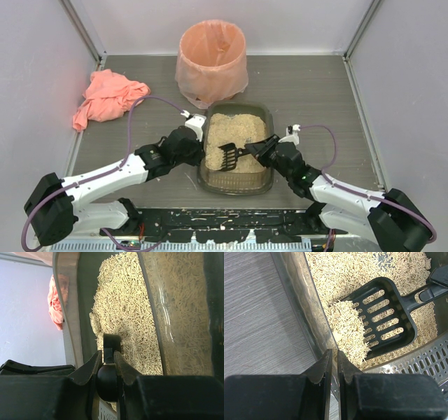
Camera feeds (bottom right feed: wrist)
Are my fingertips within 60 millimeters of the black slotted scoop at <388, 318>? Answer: No
